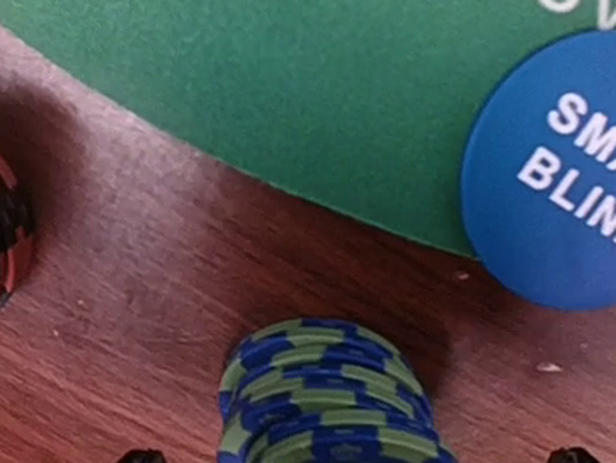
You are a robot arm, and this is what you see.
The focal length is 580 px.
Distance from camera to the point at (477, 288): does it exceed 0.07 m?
yep
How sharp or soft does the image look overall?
Slightly soft and grainy
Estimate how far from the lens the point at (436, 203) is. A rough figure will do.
The camera is 0.09 m from the point at (436, 203).
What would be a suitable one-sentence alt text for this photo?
A stack of blue and green chips stands near a green mat and a blue disc with white lettering.
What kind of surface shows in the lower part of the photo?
Reddish-brown wood grain
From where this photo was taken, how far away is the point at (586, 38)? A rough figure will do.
0.07 m, roughly.
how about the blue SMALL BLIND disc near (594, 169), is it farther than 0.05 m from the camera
yep
